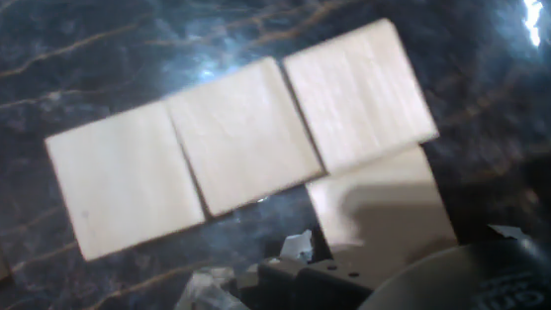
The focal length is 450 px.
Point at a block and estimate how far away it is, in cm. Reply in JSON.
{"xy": [121, 166], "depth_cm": 21.3}
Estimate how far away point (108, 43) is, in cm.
27.4
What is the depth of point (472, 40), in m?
0.29
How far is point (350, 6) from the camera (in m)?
0.28
